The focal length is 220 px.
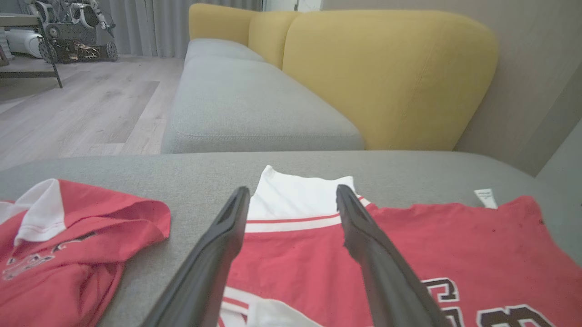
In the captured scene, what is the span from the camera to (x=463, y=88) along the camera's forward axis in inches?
23.33

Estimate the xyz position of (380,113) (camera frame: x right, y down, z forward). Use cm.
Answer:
(26.7, -18.0, 66.7)

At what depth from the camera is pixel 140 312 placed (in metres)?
0.158

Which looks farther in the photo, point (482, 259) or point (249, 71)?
point (249, 71)

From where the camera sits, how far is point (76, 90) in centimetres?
151.7

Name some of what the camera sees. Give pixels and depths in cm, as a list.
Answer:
- floor (68, 113): 120.1 cm

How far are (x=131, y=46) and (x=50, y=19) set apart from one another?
0.792m

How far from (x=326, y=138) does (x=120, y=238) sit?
1.693ft

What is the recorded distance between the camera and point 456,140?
72.6cm

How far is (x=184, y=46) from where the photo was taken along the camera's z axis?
297.2 centimetres

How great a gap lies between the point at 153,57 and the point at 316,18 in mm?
2717

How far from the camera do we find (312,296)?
7.18 inches

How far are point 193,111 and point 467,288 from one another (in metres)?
0.616

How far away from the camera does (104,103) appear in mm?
1387

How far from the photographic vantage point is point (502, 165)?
1.758 ft

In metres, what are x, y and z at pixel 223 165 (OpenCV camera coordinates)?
(-0.105, -0.013, 0.345)

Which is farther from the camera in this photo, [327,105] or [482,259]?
[327,105]

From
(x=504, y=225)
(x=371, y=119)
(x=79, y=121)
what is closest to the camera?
(x=504, y=225)
